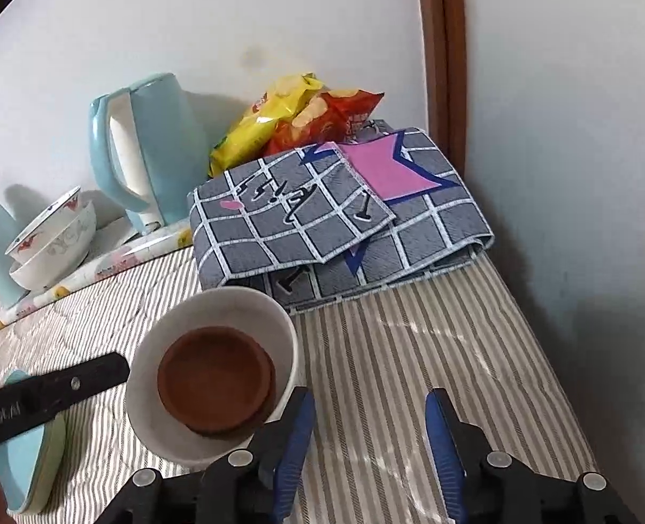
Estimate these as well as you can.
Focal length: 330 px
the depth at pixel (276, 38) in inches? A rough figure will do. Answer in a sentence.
The camera sees pixel (276, 38) at a depth of 16 in.
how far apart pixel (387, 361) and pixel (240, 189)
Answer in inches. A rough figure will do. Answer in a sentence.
A string stretched from pixel (387, 361) to pixel (240, 189) would measure 9 in.
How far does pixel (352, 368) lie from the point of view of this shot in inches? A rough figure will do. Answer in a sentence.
The distance between the lens and pixel (352, 368) is 9 in.
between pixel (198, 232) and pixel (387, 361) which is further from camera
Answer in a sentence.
Checking pixel (198, 232) against pixel (387, 361), the farther from the camera turns out to be pixel (198, 232).
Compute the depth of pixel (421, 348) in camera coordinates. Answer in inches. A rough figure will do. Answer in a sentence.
From the viewpoint of this photo, pixel (421, 348) is 9 in away.
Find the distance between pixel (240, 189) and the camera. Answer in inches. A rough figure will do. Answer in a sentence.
The depth of pixel (240, 189) is 13 in.
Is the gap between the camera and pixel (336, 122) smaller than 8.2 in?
no
